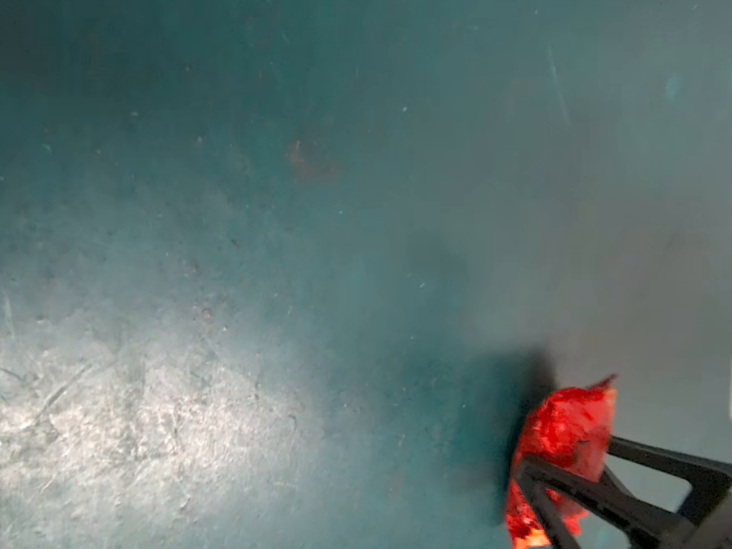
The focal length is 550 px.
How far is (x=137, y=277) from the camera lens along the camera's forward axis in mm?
164

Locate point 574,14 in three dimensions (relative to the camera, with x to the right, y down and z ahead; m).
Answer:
(0.094, -0.113, 0.270)

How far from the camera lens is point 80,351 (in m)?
0.158

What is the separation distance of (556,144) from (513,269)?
6.0 cm

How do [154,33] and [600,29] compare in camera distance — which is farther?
[600,29]

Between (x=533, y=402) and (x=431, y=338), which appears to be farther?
(x=533, y=402)

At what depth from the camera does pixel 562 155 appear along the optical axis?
0.286 metres

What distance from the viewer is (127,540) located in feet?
0.590

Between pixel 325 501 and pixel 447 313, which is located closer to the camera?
pixel 325 501

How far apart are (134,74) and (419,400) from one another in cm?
17.6

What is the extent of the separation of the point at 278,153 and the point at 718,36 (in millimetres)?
308

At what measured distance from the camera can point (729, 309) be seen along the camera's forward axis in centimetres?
45.8

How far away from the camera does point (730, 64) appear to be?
37.5 cm

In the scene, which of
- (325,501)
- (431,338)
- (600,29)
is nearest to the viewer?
(325,501)

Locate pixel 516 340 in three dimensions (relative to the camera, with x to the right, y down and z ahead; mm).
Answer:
(75, 32, 296)

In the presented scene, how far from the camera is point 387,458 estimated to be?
25.3 centimetres

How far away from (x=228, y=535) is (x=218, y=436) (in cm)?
4.1

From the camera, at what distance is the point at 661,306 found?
0.388 metres

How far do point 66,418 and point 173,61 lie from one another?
107 millimetres

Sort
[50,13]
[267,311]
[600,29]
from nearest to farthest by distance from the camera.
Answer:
[50,13] < [267,311] < [600,29]

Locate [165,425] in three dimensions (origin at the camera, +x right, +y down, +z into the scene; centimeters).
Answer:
(-6.9, 4.8, 18.0)

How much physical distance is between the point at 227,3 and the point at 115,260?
3.20 inches

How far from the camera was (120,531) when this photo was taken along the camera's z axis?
17.7cm
